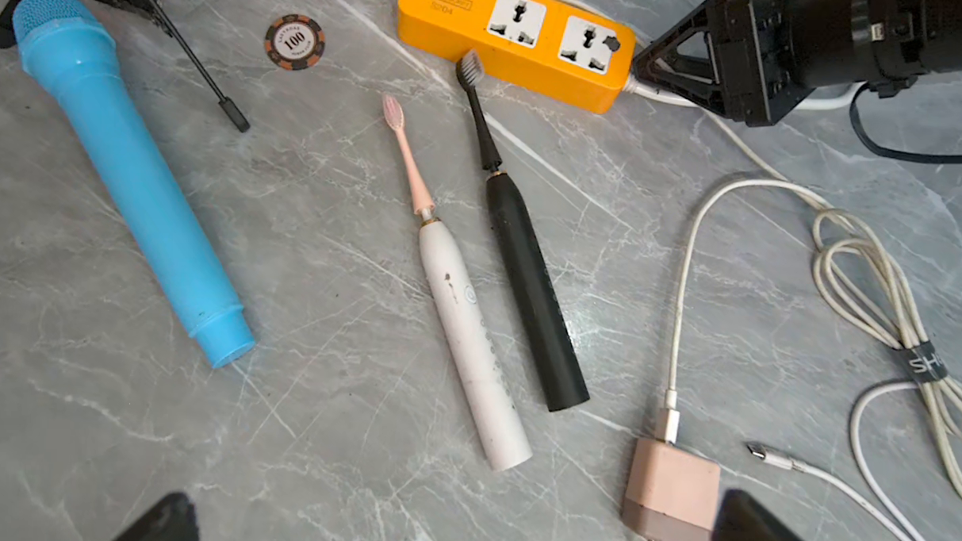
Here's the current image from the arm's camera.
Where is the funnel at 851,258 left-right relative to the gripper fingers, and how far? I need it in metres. I can't answer that: there isn't a funnel in the photo.
how far r the fingers from the white toothbrush at 465,329
I need it in metres. 0.205 meters
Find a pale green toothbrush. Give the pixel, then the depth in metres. I don't see a pale green toothbrush.
Can you see a black toothbrush? yes
